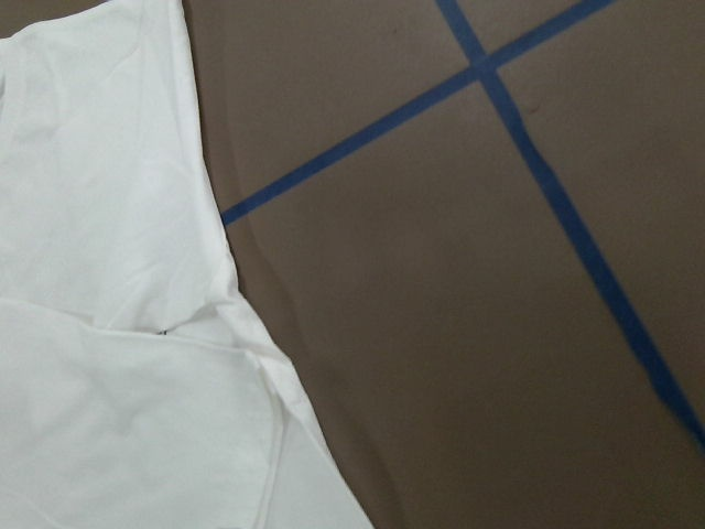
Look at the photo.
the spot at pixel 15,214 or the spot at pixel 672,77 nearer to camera The spot at pixel 672,77
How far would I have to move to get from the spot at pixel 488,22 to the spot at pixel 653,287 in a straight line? 0.167 m
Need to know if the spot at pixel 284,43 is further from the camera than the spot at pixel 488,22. Yes
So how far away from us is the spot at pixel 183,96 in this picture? 0.347 m
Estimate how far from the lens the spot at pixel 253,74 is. 0.343 m
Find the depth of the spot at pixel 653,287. 0.236 m
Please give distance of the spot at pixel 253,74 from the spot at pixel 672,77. 0.245 m
